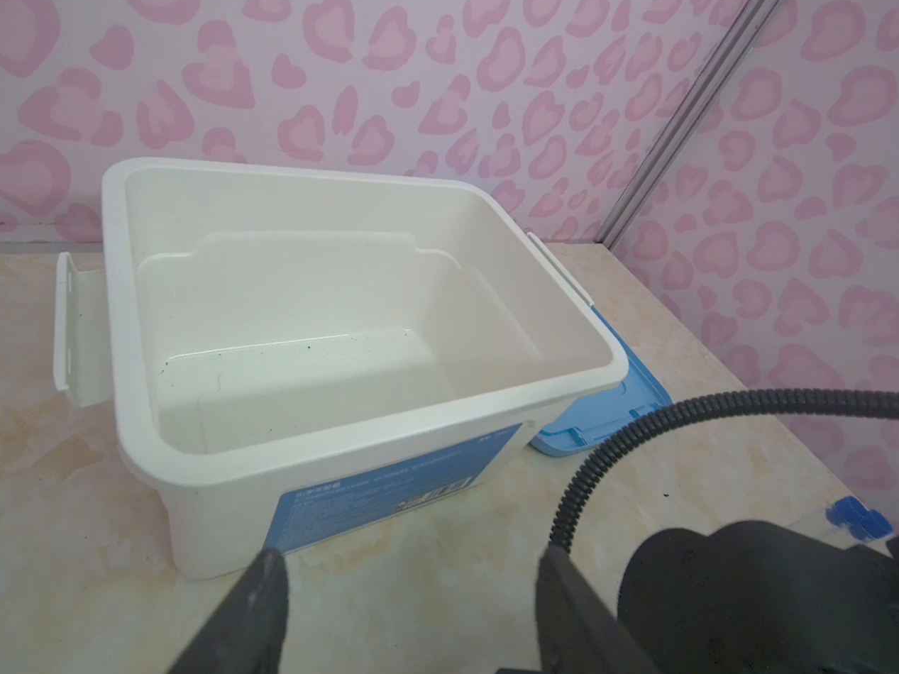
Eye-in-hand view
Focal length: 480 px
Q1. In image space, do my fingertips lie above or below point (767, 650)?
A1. Above.

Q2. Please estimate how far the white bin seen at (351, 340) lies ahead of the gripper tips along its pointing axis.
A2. 375 millimetres.

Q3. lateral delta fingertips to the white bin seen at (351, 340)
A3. 54 millimetres to the left.

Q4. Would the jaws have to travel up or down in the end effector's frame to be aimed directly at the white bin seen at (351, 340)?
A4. Down.

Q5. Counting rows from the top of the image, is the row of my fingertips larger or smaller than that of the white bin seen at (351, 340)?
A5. Larger.

